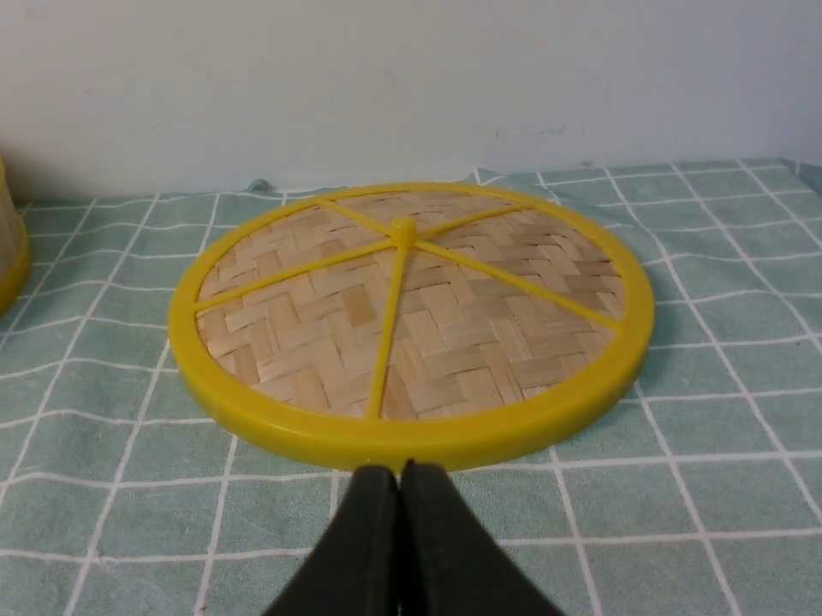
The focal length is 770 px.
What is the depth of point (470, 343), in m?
0.357
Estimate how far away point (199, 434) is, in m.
0.358
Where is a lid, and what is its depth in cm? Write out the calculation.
Position in the image: (408, 342)
Edge pixels: (169, 324), (652, 328)
Size in the image = sqrt((652 - 169)^2 + (328 - 324)^2) = 483 px
Physical size: about 23.9 cm
Depth = focal length * physical size / size in the image = 770 * 23.9 / 483 = 38.1 cm
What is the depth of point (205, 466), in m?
0.341
